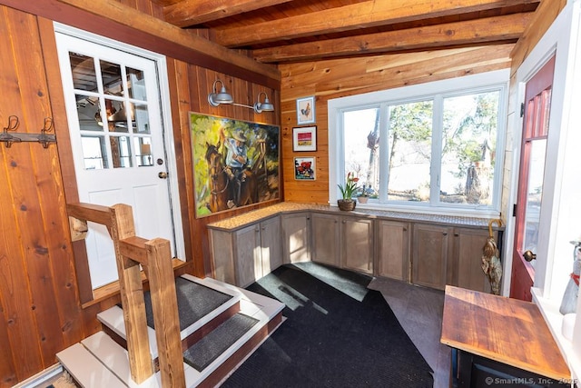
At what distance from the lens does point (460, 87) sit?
268 centimetres

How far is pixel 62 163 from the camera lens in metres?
1.79

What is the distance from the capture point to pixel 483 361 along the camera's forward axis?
108cm

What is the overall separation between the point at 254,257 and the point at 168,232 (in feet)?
3.11

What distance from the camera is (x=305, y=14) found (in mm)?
2352

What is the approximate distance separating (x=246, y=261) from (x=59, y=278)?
152cm

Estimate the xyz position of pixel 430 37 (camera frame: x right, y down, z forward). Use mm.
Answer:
(1288, -1434, 2418)

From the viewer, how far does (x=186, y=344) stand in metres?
1.83

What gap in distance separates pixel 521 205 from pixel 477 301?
1.09 metres

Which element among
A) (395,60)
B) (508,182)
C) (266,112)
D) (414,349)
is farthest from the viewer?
(266,112)

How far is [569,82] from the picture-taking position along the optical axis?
1.18 meters

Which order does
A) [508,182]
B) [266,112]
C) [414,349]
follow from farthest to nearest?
[266,112], [508,182], [414,349]

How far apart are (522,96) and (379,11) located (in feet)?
4.24

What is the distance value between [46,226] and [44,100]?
2.69 ft

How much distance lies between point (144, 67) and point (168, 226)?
1.44 m

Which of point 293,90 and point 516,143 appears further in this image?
point 293,90

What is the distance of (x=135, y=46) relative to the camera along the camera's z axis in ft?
7.08

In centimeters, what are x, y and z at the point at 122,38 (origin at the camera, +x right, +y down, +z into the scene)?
(-132, -122, 207)

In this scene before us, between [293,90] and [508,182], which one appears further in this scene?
[293,90]

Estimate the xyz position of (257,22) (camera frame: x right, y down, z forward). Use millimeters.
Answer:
(-336, -1742, 2674)

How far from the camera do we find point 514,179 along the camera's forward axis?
2129 mm

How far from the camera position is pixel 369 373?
5.67 ft
